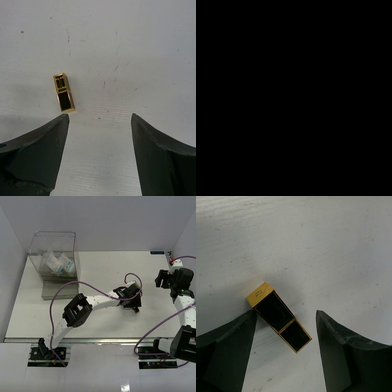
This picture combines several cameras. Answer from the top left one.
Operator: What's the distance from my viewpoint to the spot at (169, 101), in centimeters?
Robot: 30.5 centimeters
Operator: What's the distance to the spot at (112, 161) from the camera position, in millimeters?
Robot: 296 millimeters
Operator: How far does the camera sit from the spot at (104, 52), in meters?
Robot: 0.342 meters
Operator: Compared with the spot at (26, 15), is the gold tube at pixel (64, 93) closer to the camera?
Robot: Yep
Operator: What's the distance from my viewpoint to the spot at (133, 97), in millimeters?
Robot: 316 millimeters
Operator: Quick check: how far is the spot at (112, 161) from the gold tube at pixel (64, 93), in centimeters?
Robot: 15.8 centimeters
